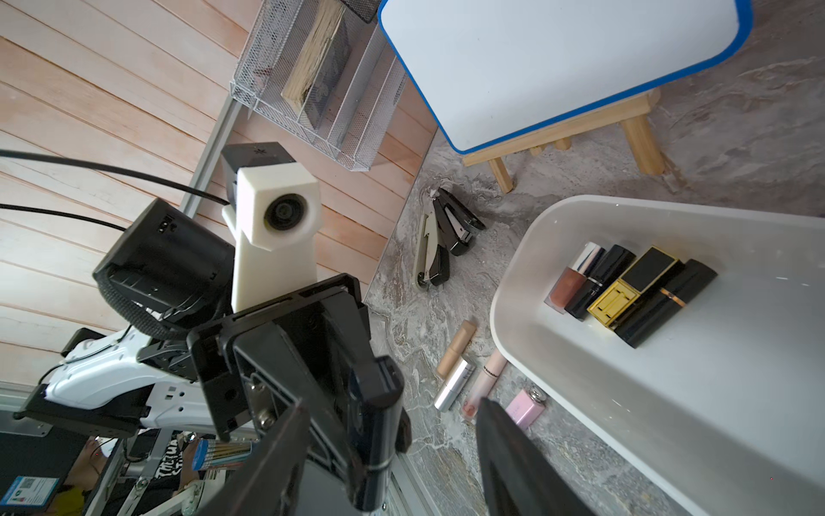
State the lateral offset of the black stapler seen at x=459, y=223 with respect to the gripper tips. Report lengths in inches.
right by 4.1 in

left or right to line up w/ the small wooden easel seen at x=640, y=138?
right

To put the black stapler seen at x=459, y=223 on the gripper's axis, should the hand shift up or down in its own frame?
down

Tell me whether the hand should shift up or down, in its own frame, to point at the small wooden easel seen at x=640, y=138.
up

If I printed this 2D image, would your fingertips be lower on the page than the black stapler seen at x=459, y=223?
yes

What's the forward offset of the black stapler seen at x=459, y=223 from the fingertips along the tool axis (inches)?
about 15.7 in

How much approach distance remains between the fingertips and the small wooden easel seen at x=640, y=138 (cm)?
about 22.4 cm

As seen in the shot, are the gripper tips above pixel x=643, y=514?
yes

